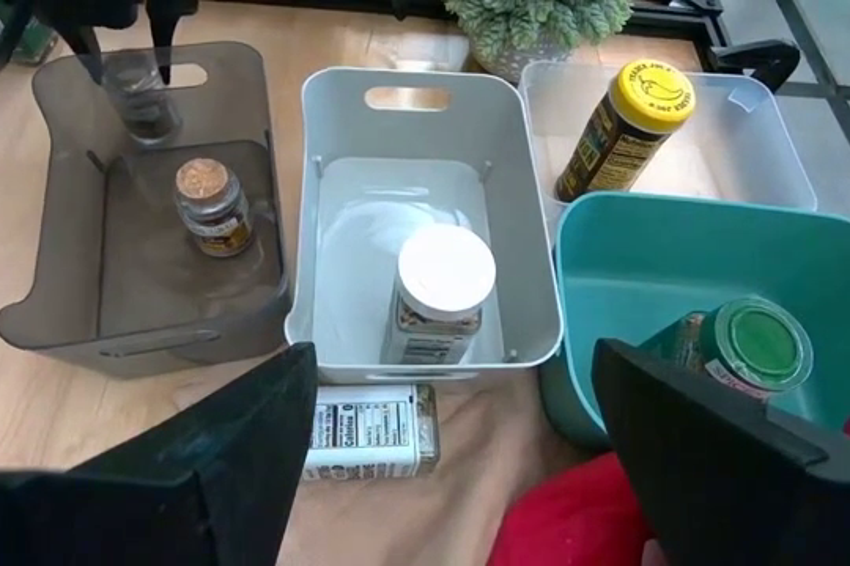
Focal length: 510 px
Where in the image do you see a white-lid jar, and how far from the camera (in centimetres)? (Use "none" if it's out of view.)
Answer:
[441, 296], 22.7 cm
How far is the yellow-lid jar from where the fingertips are (centimetres)? (Use "none" if it's out of view.)
Answer:
26.2 cm
Can you see the red cloth? Reply YES or NO.
Answer:
YES
Where in the image can you see a green-lid jar? (Use "none" if it's out of view.)
Answer:
[751, 349]
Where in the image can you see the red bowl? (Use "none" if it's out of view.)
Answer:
none
